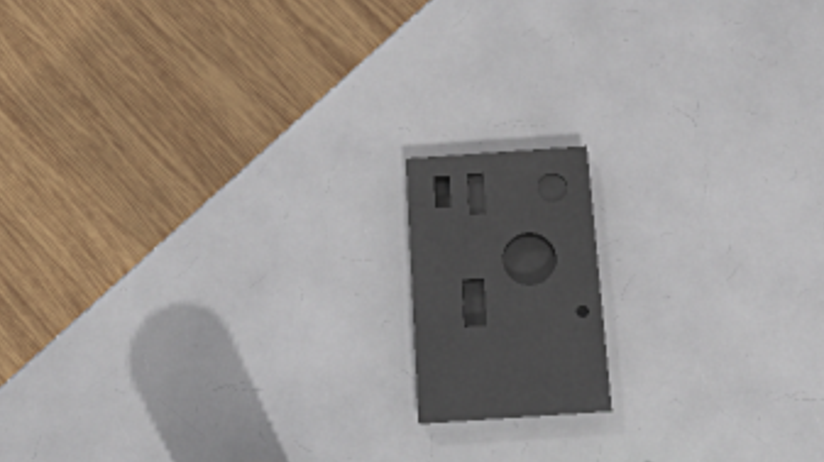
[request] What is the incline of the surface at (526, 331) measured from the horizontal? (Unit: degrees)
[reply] 0
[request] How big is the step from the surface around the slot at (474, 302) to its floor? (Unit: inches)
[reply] 0.5
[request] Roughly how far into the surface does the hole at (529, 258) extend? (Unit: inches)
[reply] 0.5
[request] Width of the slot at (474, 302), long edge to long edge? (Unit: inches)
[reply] 0.5
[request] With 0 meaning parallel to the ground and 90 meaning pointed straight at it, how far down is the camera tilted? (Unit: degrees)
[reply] 78
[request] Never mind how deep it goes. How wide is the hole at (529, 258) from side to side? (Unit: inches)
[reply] 1.2
